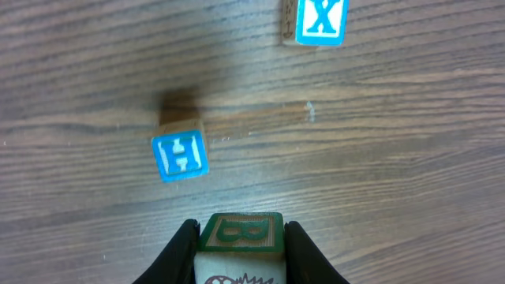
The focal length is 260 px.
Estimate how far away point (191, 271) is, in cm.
7.9
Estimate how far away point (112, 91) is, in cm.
16.5
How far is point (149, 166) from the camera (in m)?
0.19
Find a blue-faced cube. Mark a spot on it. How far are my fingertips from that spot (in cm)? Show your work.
Where the fingertips would meet: pixel (249, 235), depth ≈ 9.5 cm
Blue-faced cube: pixel (314, 18), depth ≈ 14.3 cm
Ahead = object depth - fingertip depth = 14.3 - 9.5 = 4.8 cm
Right of the fingertips ≈ 3.6 cm
Down from the fingertips ≈ -10.4 cm
Straight-line distance = √(ahead² + right² + down²) = √(4.8² + 3.6² + (-10.4)²) = 12.0 cm
